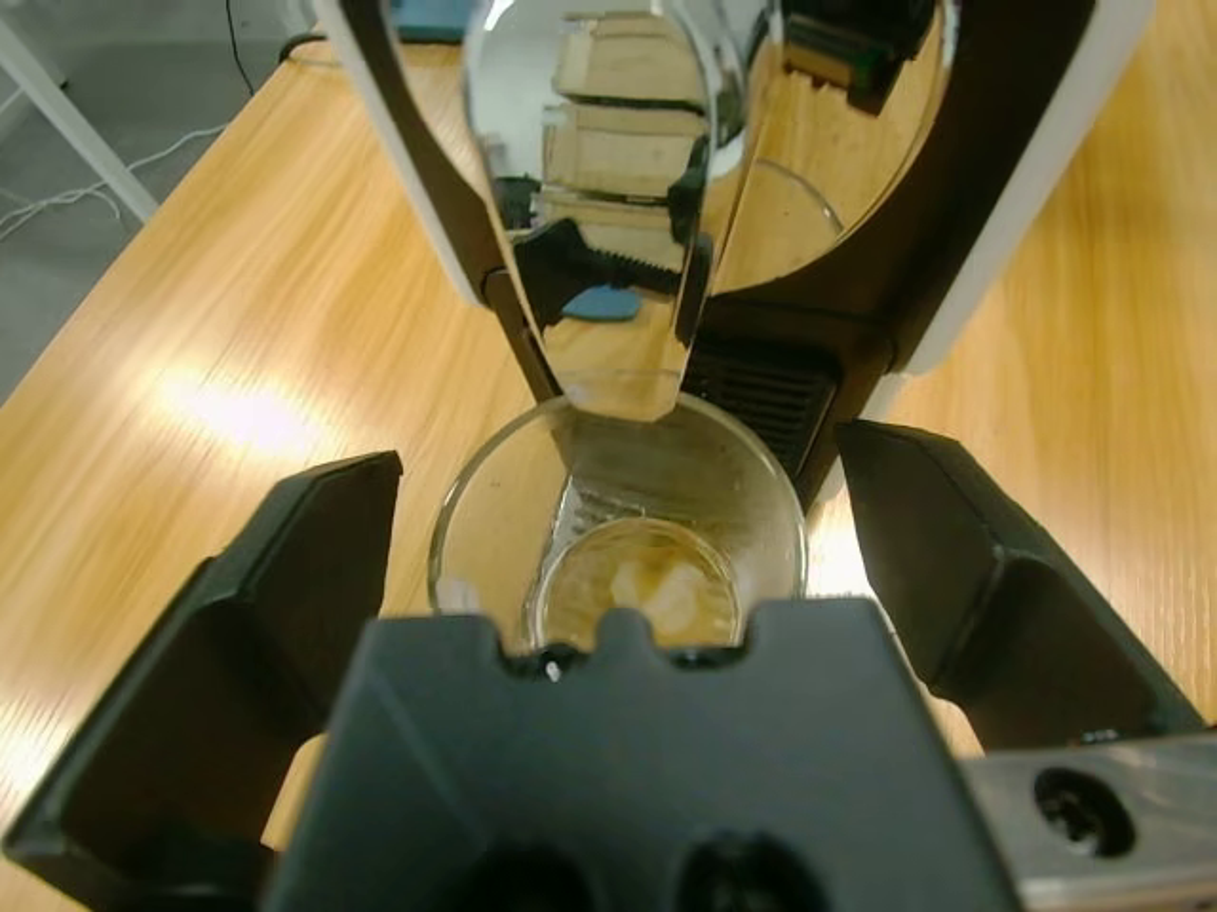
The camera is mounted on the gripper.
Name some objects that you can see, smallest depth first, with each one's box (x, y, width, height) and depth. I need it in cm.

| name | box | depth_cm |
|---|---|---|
| blue object | [563, 285, 78, 38] | 7.1 |
| white cable | [0, 124, 228, 119] | 167.0 |

